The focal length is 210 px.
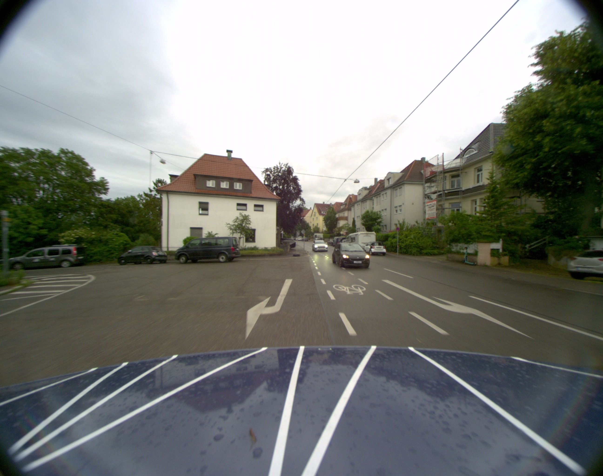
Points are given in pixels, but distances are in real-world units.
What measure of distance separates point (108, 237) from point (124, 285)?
1556 centimetres

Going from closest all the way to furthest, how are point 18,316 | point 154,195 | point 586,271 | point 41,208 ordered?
point 18,316 → point 586,271 → point 41,208 → point 154,195

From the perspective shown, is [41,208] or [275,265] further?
[41,208]

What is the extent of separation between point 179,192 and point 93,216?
38.9 feet

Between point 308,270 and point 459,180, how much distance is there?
26.6m

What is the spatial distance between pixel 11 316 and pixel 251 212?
2009 cm

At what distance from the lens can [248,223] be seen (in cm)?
2234

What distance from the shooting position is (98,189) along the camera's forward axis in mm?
22699

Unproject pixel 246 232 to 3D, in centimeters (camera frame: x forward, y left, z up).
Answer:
(2224, 596, 80)

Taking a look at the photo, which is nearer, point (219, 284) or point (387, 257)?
point (219, 284)

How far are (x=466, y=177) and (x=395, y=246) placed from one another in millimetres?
10274

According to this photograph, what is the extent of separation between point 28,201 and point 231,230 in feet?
56.6

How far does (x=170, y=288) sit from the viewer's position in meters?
7.57

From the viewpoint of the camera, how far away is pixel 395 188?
34879 mm

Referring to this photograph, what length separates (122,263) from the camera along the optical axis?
16.6 m

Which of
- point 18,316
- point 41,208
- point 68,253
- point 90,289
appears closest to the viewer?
point 18,316

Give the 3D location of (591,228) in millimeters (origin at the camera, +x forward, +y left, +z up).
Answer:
(13736, -18723, 774)

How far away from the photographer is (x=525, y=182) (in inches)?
542

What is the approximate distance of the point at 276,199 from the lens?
83.0 ft

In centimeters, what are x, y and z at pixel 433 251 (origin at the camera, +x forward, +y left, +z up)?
(2124, -1309, -109)

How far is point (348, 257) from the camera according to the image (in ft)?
41.1

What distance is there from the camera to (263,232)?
25346 millimetres

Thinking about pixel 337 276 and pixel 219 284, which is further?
pixel 337 276
